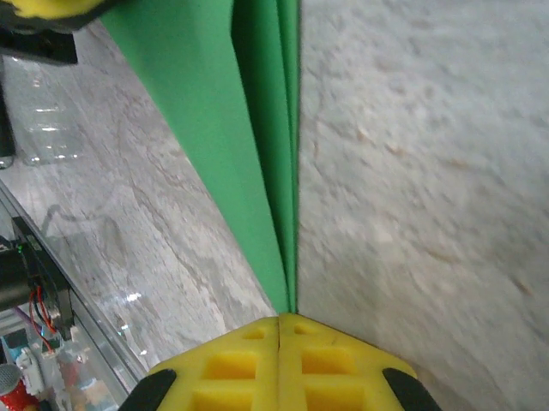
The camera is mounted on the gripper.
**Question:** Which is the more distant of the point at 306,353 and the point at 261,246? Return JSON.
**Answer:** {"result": "point at 261,246"}

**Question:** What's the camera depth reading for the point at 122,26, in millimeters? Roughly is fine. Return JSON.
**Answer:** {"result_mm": 121}

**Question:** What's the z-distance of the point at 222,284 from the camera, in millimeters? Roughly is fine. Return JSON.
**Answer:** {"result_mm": 115}

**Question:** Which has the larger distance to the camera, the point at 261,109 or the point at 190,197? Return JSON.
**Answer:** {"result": "point at 190,197"}

